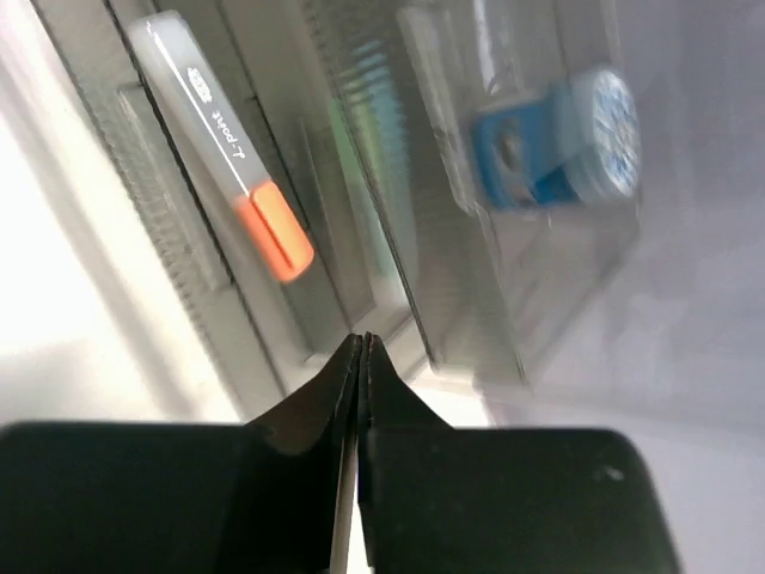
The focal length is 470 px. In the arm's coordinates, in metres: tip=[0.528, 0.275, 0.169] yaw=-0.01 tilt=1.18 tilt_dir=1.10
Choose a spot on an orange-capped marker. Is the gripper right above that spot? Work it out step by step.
Orange-capped marker: pixel (227, 168)
Where the gripper would land: (168, 340)
Gap right in the picture ~ -0.011 m, ignoring height (the point only appears right of the landing spot because of the viewpoint)
Gap up in the picture ~ 0.073 m
Picture right, in the arm's axes = (cos(yaw), sin(yaw)) = (cos(-0.01), sin(-0.01)) = (1.000, -0.010)
Picture up, in the arm's axes = (-sin(yaw), cos(yaw)) = (0.010, 1.000)
Move = gap right * picture right + gap up * picture up = -0.011 * (1.000, -0.010) + 0.073 * (0.010, 1.000) = (-0.010, 0.073) m
Goal = tip + move = (0.528, 0.275) + (-0.010, 0.073) = (0.518, 0.348) m
Length of the move = sqrt((-0.010)**2 + 0.073**2) = 0.074 m
Lined up (within 0.02 m)? 0.074 >= 0.02, so no
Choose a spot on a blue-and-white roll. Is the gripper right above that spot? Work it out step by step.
Blue-and-white roll: pixel (562, 144)
Where the gripper would land: (168, 340)
Gap right in the picture ~ 0.115 m
Gap up in the picture ~ 0.098 m
Picture right, in the arm's axes = (cos(yaw), sin(yaw)) = (cos(-0.01), sin(-0.01)) = (1.000, -0.010)
Picture up, in the arm's axes = (-sin(yaw), cos(yaw)) = (0.010, 1.000)
Move = gap right * picture right + gap up * picture up = 0.115 * (1.000, -0.010) + 0.098 * (0.010, 1.000) = (0.116, 0.097) m
Goal = tip + move = (0.528, 0.275) + (0.116, 0.097) = (0.644, 0.372) m
Length of the move = sqrt(0.116**2 + 0.097**2) = 0.151 m
Lined up (within 0.02 m)? 0.151 >= 0.02, so no
